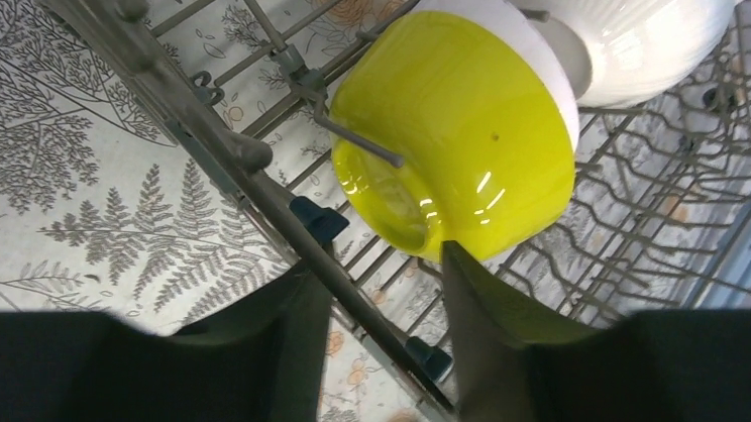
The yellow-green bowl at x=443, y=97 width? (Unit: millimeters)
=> around 97 millimeters
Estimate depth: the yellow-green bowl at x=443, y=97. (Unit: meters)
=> around 0.147 meters
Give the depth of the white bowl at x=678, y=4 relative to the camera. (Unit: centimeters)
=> around 18.4 centimeters
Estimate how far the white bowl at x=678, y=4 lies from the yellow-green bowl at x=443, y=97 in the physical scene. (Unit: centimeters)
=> around 12.1 centimeters
